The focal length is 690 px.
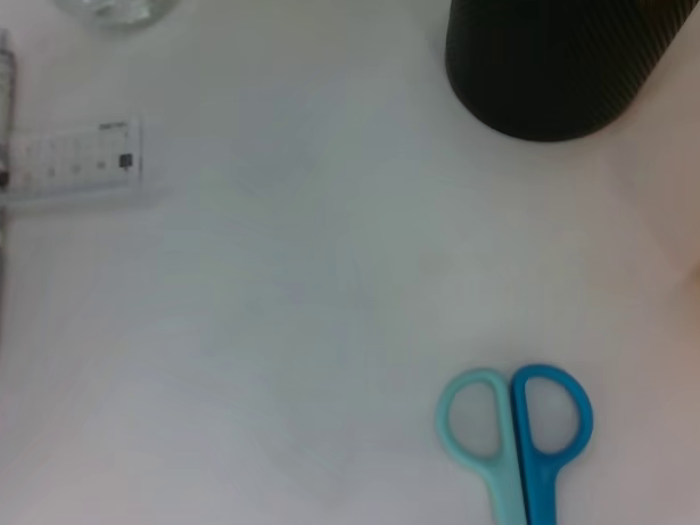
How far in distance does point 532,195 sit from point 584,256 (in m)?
0.030

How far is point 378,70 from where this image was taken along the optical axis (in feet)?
0.927

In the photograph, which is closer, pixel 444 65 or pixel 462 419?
pixel 462 419

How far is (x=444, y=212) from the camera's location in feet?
0.865

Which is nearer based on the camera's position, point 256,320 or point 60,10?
point 256,320

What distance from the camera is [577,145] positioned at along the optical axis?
0.267 m

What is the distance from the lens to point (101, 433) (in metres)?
0.251

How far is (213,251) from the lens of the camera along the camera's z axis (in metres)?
0.267

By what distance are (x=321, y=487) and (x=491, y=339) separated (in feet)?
0.261

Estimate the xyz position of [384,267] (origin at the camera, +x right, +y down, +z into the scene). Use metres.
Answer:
(0.013, 0.002, 0.260)

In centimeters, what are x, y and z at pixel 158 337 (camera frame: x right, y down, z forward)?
(-7.2, 2.8, 25.9)

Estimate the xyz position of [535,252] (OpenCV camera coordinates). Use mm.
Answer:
(69, -4, 257)

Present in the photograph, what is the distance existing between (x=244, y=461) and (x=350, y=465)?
0.038m

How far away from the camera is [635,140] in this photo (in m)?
0.265

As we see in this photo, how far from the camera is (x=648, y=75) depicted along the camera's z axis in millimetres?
247

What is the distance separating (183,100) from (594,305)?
0.591 ft

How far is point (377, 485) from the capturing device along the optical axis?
0.239 m

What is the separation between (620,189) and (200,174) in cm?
16.2

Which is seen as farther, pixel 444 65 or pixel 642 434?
pixel 444 65

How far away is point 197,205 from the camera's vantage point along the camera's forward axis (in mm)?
272

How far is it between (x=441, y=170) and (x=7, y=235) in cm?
17.2
